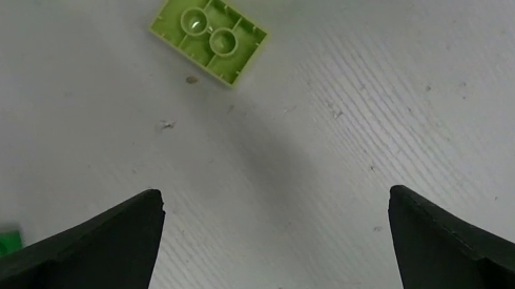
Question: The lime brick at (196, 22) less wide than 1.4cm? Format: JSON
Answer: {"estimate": false}

